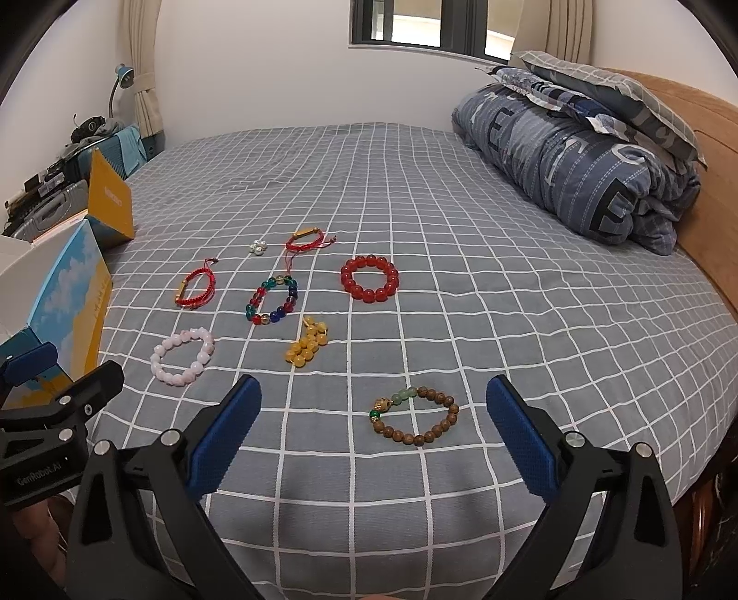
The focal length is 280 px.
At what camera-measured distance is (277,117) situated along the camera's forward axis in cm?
100.9

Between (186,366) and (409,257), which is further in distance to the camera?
(409,257)

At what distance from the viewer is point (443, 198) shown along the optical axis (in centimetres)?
59.1

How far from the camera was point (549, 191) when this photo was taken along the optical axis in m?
0.551

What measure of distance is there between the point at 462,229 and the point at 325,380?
351 millimetres

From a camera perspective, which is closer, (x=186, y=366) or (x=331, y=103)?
(x=186, y=366)

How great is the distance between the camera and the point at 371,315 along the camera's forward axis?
0.287 m

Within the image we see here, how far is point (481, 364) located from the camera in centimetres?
24.4

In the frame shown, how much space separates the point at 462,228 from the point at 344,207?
0.725ft

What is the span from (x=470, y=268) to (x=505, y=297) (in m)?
0.065

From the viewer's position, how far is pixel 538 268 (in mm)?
361

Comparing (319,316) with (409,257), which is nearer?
(319,316)

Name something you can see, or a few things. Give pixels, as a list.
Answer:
- brown wooden bracelet (414, 417)
- multicoloured bracelet (272, 300)
- red bead bracelet (370, 279)
- red cord bracelet (196, 290)

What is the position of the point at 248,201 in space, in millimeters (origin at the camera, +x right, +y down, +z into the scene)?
(-279, -216, 547)

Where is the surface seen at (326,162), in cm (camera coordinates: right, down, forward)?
(-15.7, -42.7, 79.5)

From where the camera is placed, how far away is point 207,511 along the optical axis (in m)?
0.125

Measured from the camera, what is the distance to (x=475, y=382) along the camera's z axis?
229 mm

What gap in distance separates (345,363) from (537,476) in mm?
194
